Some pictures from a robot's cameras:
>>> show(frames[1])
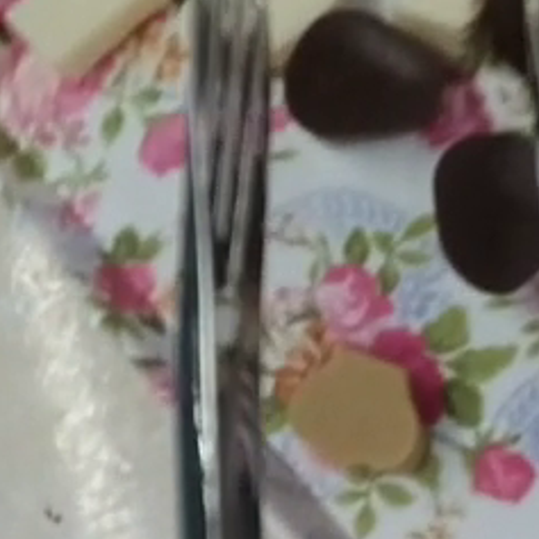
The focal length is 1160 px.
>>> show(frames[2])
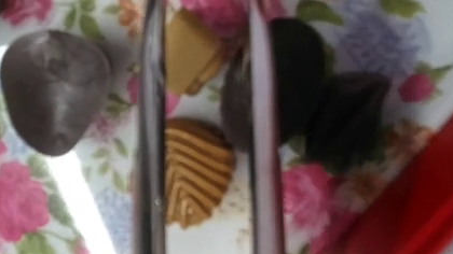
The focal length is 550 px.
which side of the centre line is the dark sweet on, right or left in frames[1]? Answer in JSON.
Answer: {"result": "right"}
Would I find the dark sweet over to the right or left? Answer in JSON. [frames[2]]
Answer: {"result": "left"}
